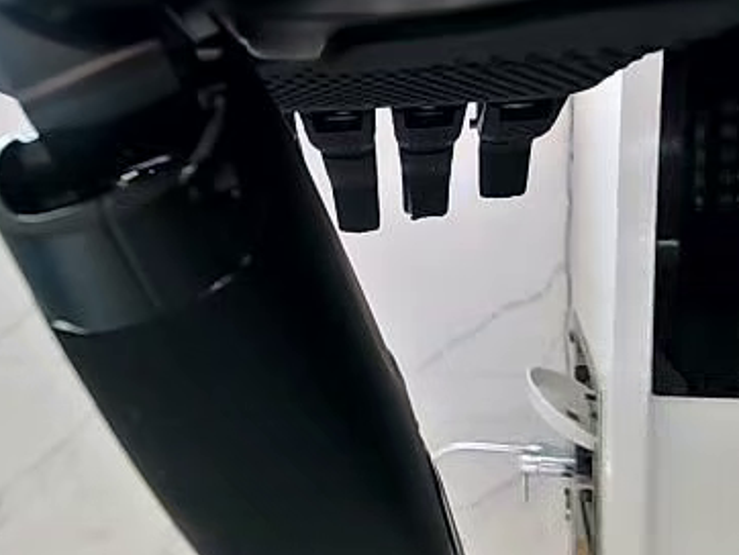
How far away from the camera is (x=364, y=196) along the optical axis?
16.6 centimetres

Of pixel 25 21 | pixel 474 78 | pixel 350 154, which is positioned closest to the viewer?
pixel 25 21

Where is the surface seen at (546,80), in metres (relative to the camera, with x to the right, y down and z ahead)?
(0.024, -0.027, 0.084)

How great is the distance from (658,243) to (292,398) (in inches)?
26.82

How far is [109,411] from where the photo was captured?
0.236 ft

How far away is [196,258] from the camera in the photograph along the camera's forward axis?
63 mm

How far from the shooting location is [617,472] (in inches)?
27.89

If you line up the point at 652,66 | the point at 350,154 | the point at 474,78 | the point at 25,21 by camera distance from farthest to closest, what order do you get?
the point at 652,66
the point at 350,154
the point at 474,78
the point at 25,21

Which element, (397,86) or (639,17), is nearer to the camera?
(639,17)

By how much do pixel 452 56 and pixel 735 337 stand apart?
2.410 ft

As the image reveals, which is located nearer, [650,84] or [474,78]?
[474,78]

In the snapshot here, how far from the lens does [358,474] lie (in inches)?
3.24

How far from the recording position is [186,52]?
0.190 ft

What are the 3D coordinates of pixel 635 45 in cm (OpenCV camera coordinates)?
(2.7, -2.3, 6.2)

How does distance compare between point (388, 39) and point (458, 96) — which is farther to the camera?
point (458, 96)

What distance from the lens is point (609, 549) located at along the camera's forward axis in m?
0.735

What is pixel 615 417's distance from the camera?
695mm

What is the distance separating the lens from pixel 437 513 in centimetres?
10.2

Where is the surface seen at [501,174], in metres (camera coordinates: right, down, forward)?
(0.036, -0.028, 0.169)

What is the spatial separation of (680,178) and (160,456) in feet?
2.273

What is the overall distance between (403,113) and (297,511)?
8.8 centimetres
